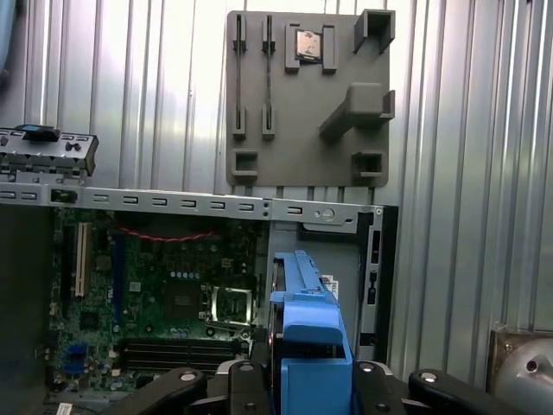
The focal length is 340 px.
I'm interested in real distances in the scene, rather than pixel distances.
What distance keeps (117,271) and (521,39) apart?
1.959ft

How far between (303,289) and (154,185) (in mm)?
340

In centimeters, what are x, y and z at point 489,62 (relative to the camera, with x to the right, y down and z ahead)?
(28.1, -19.7, 44.6)

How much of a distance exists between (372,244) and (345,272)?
3.3 cm

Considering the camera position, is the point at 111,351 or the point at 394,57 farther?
the point at 394,57

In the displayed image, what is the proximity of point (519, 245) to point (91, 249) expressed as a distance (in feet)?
1.805

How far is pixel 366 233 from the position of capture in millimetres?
274

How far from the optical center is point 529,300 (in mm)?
456

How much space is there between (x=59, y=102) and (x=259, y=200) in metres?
0.325

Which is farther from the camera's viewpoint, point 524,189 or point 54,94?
point 524,189

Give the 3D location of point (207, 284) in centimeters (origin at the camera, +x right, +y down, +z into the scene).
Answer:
(-8.4, 8.8, 41.9)

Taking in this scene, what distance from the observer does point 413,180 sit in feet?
1.459

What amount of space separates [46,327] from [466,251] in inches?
21.08

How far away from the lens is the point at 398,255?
446 mm

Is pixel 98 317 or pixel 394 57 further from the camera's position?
pixel 394 57

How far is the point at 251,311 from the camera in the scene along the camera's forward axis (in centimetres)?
41.7

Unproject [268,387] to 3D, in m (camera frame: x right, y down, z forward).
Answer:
(-0.002, 0.051, 0.099)

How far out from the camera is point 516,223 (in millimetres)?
452

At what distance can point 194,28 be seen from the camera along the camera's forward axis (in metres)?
0.424

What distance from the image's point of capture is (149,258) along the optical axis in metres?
0.415

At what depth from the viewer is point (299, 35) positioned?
414 millimetres
